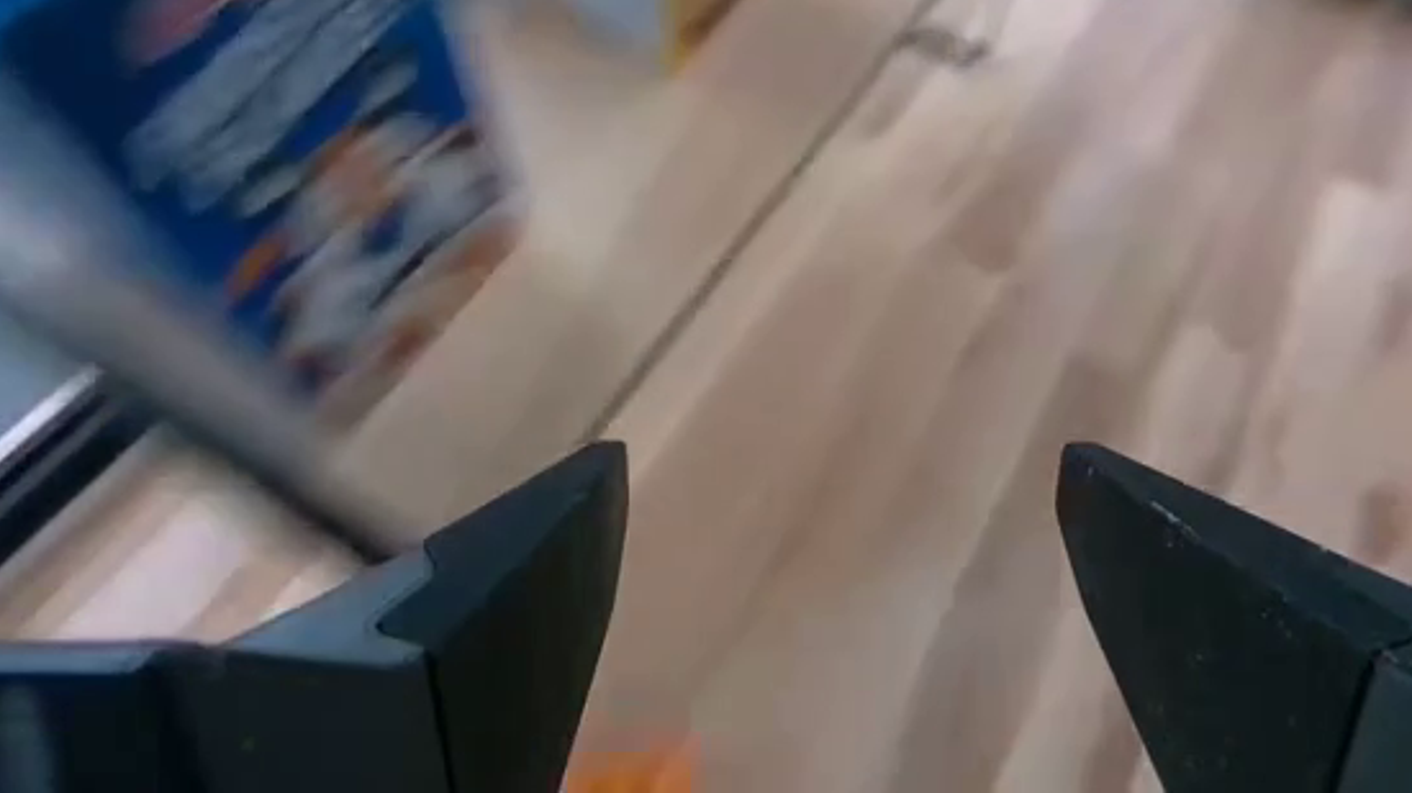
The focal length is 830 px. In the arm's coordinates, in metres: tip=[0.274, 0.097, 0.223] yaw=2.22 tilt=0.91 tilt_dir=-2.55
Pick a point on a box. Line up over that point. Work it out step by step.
Box: pixel (198, 26)
Spot straight below the gripper: (768, 721)
Gap right in the image ≈ -0.094 m
Gap up in the image ≈ 0.059 m
Image right, in the arm's axes = (cos(yaw), sin(yaw)) = (cos(2.22), sin(2.22)) = (-0.605, 0.797)
Image up, in the arm's axes = (-sin(yaw), cos(yaw)) = (-0.797, -0.605)
Move = gap right · image right + gap up · image up = -0.094 · (-0.605, 0.797) + 0.059 · (-0.797, -0.605) = (0.010, -0.111) m
Goal = tip + move = (0.274, 0.097) + (0.010, -0.111) = (0.284, -0.014) m
Distance to move = √(0.010² + (-0.111)²) = 0.111 m
Lined up before moving (within 0.02 m)? 0.111 ≥ 0.02, so no
